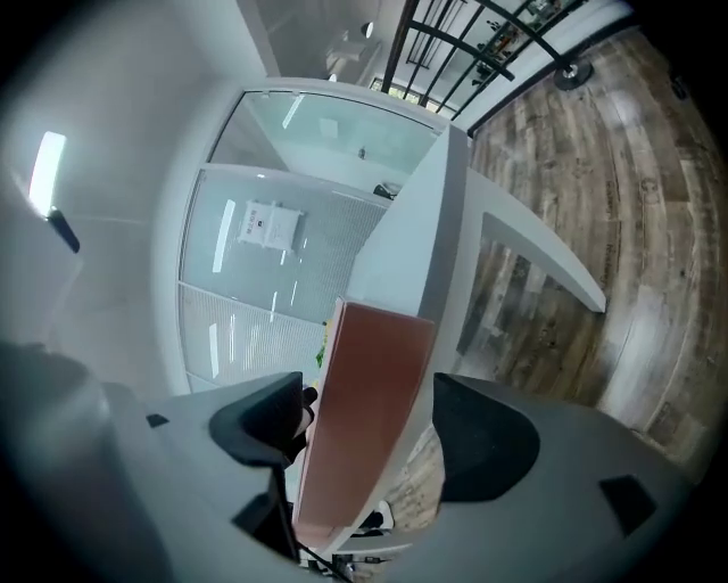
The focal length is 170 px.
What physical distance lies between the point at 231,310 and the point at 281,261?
67.1 cm

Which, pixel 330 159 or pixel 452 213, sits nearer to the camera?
pixel 452 213

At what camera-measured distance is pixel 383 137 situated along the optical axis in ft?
4.888

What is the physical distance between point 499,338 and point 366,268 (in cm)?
81.0

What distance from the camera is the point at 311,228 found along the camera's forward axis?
1.278 metres

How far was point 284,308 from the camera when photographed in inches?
54.04

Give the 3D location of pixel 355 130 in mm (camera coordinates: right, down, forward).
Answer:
(-73, -1730, 1467)

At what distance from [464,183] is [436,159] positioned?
0.047 meters

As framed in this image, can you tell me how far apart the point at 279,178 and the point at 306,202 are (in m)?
0.318

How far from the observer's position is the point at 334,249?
4.364ft

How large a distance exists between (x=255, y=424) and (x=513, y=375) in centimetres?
98.5

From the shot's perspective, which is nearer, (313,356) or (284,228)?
(284,228)

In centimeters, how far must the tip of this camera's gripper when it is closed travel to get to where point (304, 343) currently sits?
149.2

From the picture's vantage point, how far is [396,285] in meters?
0.204

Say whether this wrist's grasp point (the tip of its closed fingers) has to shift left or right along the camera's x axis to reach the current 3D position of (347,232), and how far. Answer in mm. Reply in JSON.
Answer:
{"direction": "left", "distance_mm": 109}

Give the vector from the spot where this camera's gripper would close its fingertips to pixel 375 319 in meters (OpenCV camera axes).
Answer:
(0.016, -0.034, 0.001)

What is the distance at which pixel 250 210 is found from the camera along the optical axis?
1179 millimetres

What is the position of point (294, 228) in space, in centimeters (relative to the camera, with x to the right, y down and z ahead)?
(-53.2, -48.0, 124.9)

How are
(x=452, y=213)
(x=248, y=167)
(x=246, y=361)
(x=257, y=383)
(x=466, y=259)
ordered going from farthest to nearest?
(x=246, y=361) > (x=248, y=167) > (x=466, y=259) > (x=452, y=213) > (x=257, y=383)

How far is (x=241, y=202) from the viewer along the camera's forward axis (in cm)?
116.4

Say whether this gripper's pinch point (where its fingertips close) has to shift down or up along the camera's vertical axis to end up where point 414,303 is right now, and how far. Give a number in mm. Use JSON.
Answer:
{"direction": "up", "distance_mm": 41}

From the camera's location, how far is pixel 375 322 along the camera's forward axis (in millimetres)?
108

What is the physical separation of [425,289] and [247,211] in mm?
1573

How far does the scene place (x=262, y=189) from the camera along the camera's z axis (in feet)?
3.825

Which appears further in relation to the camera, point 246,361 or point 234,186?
point 246,361

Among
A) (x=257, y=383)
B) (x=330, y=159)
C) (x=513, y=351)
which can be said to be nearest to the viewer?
(x=257, y=383)

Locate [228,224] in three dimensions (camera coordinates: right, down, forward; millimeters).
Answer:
(-1136, -549, 1186)
